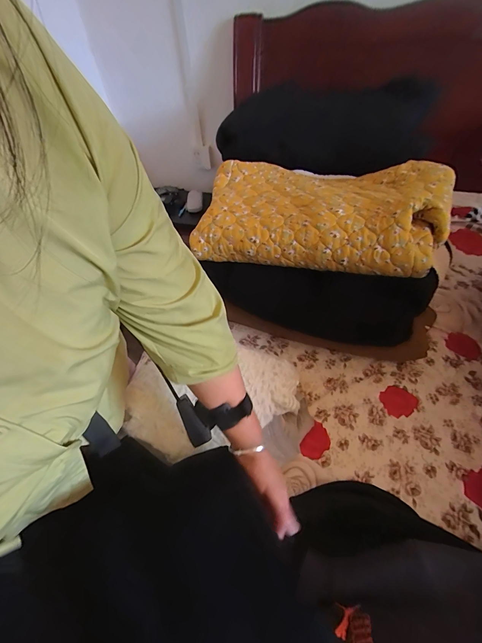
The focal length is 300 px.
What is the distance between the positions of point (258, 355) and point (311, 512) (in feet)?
0.906

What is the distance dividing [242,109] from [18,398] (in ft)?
4.147

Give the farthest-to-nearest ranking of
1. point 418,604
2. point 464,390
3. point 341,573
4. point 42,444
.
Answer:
point 464,390 > point 341,573 > point 418,604 > point 42,444

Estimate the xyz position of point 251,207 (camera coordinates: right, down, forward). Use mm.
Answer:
(22, -240, 627)

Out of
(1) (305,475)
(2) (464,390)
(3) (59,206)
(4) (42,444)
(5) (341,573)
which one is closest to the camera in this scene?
(3) (59,206)

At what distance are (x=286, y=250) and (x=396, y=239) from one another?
0.189 m

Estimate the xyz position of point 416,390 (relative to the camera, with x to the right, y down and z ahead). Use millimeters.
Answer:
(373, 147, 633)

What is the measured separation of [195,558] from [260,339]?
0.460 meters

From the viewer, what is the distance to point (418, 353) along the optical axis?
634 mm

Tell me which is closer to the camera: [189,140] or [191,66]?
[191,66]

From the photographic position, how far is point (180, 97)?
122.8 centimetres

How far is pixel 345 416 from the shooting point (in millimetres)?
614

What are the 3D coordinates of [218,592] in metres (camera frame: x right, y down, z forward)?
(-0.032, 0.373, 0.411)

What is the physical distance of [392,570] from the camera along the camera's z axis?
37.0cm

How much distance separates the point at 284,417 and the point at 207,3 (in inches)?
54.37

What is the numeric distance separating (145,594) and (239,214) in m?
0.641

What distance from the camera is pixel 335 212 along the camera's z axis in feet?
1.793

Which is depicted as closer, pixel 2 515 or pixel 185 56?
pixel 2 515

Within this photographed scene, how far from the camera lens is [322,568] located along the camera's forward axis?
15.87 inches

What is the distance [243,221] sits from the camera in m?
0.603

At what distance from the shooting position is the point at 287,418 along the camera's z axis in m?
0.596

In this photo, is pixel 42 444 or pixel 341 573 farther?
pixel 341 573

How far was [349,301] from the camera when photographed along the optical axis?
0.628 meters
